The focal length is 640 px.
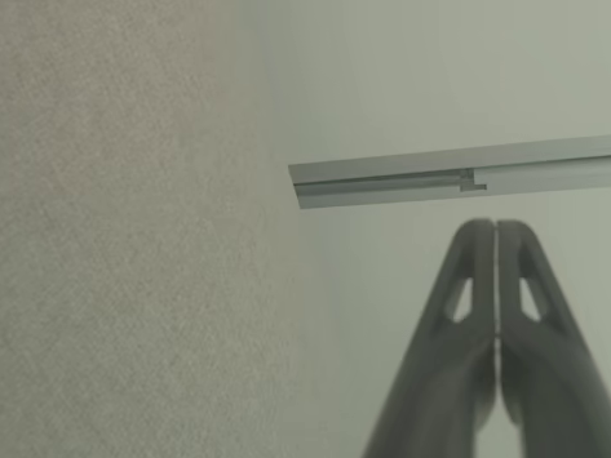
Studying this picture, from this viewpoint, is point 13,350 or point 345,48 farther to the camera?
point 345,48

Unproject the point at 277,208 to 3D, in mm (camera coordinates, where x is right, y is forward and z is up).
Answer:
(-17, 437, 14)

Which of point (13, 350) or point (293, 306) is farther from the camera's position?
point (293, 306)

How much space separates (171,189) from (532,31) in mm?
471

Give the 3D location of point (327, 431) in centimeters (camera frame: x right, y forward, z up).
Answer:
(1.8, 49.4, -14.7)

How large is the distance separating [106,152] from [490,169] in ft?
1.810

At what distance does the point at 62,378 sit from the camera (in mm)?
235

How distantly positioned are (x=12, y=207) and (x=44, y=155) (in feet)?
0.072

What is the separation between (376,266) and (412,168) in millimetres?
154

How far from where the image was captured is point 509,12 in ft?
2.031

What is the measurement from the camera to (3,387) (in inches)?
8.40

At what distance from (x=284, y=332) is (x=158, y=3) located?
8.18 inches

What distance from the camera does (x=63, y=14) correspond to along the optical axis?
245 mm

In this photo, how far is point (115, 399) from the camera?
259 millimetres

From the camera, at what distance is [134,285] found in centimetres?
27.3

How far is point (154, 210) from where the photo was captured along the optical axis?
288 millimetres

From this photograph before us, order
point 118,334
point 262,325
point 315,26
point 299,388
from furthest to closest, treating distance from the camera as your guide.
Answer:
point 315,26, point 299,388, point 262,325, point 118,334

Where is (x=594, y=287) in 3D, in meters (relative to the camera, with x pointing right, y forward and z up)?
(0.367, 0.775, -0.083)

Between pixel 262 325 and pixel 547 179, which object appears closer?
pixel 262 325

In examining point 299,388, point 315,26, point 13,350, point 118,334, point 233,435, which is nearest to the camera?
point 13,350

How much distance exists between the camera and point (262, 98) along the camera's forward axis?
17.04 inches

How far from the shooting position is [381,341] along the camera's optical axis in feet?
3.011

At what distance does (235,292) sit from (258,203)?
2.63 inches
